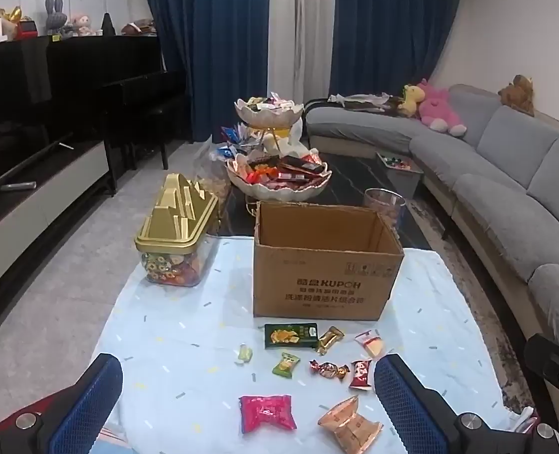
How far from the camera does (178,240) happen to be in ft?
1.714

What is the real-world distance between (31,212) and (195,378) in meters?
1.197

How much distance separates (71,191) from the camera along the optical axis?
4.410 ft

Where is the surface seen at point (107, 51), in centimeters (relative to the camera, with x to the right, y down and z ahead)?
(-114.4, -128.9, 165.5)

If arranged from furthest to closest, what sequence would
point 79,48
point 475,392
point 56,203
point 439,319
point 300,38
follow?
point 300,38 → point 79,48 → point 56,203 → point 439,319 → point 475,392

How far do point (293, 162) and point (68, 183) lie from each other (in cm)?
119.8

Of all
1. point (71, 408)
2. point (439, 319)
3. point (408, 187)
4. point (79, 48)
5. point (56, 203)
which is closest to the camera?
point (71, 408)

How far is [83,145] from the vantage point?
154.2cm

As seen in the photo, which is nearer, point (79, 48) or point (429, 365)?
point (429, 365)

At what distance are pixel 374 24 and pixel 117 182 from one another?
2.588 metres

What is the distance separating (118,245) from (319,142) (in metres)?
1.497

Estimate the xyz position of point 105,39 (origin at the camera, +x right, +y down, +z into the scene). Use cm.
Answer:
(-112.9, -135.4, 157.7)

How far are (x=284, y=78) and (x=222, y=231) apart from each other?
2.245m

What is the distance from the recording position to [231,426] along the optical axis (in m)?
0.343

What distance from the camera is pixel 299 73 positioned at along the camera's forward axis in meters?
2.519

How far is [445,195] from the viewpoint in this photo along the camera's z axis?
1.549 meters

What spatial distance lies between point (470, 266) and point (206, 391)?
4.831 ft

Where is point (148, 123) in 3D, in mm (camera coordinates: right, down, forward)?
(-918, -776, 1997)

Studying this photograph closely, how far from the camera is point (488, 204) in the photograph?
110.7cm

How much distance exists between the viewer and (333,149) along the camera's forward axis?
2142mm

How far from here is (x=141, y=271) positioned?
59.4 centimetres

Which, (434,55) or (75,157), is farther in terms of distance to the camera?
(434,55)

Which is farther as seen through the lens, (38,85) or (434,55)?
(434,55)
